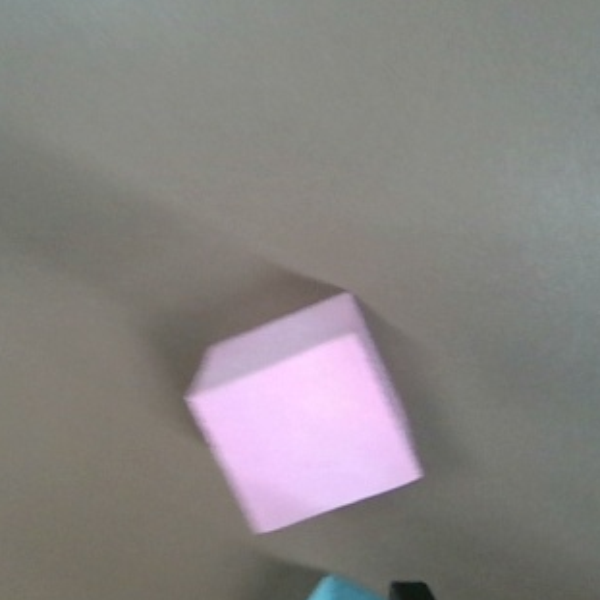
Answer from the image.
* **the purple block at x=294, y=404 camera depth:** 10.3 in.
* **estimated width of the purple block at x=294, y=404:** 2.7 in.
